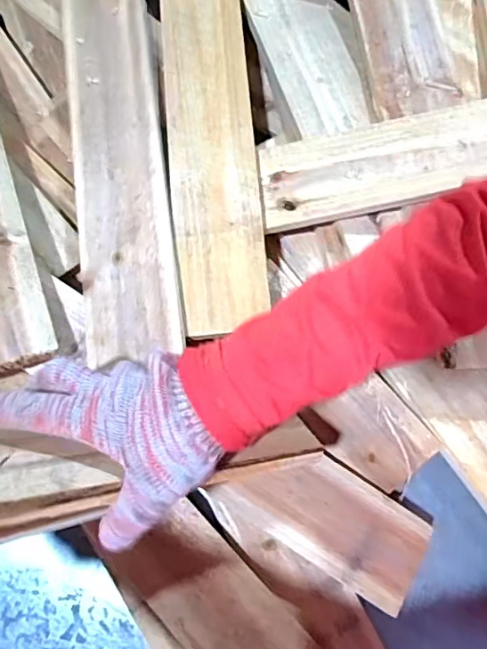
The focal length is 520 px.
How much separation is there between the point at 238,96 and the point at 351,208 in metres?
0.153

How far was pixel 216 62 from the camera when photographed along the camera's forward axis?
0.493 m

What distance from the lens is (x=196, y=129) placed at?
0.471 m

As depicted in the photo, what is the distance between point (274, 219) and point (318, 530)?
0.870ft

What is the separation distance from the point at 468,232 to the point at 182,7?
38.5 cm

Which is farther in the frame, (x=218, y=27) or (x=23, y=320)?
(x=218, y=27)

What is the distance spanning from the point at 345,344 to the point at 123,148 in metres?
0.281

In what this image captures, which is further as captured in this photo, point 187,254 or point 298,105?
point 298,105

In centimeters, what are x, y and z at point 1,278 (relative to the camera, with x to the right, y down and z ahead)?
(-19.6, -3.8, 41.5)

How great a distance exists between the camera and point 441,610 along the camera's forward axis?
471mm

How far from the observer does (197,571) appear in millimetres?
436

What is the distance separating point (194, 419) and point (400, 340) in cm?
12.9

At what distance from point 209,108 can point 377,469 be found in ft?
1.176

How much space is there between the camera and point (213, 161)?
0.462 metres

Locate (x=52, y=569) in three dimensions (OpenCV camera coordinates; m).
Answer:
(-0.177, 0.226, 0.475)

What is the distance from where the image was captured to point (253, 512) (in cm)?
42.0

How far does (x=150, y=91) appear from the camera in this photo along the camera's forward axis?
0.480 meters

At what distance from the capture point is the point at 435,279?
0.960ft

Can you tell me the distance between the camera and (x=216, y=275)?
436 mm

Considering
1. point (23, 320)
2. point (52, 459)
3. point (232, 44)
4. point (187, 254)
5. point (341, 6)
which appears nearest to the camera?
point (52, 459)

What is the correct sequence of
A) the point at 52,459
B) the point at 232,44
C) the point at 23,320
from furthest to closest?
the point at 232,44 → the point at 23,320 → the point at 52,459

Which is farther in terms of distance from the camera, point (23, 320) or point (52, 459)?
point (23, 320)

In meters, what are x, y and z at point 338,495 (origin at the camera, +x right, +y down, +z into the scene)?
(0.079, 0.143, 0.435)
